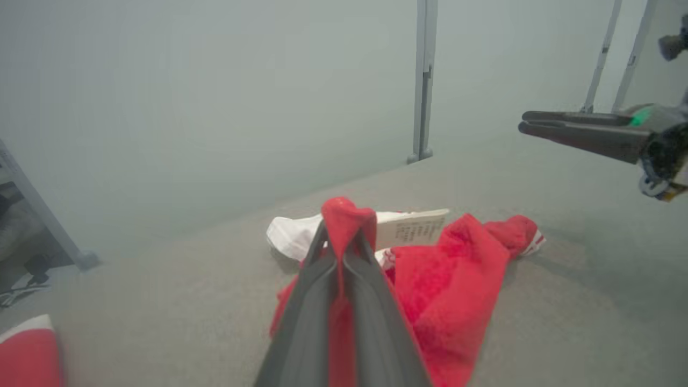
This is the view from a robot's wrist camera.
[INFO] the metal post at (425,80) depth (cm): 78.2
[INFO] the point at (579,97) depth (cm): 113.5
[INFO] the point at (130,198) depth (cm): 57.4
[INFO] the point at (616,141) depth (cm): 21.3
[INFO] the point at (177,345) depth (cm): 22.6
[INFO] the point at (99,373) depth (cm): 20.8
